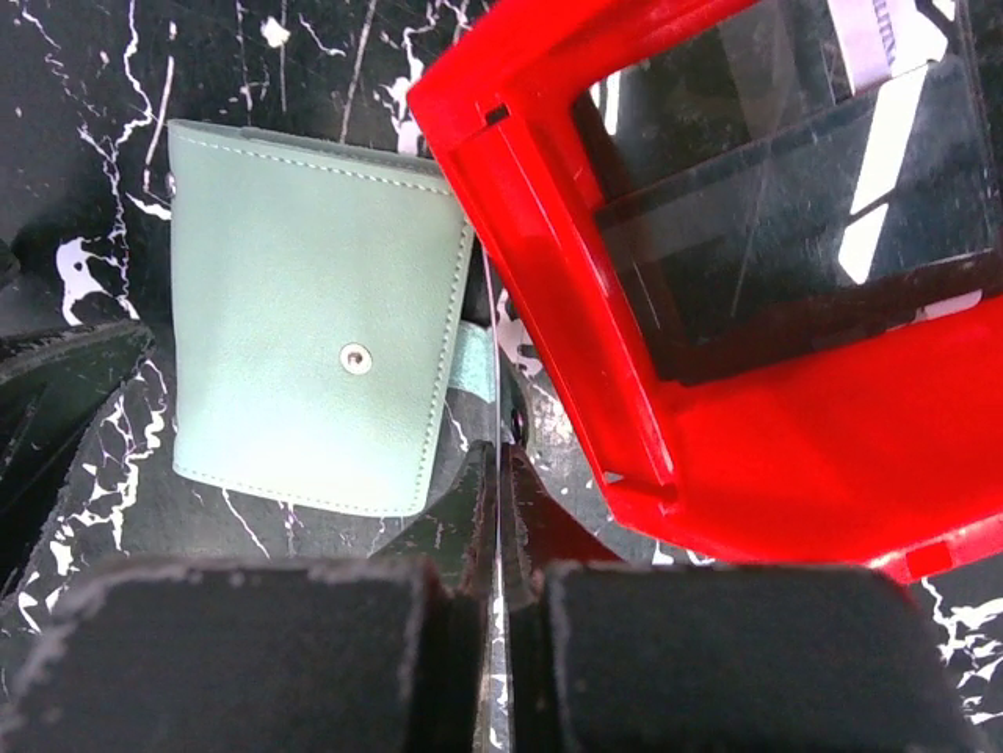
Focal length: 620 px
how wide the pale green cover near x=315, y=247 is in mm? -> 81 millimeters
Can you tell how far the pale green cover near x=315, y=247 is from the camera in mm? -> 164 millimeters
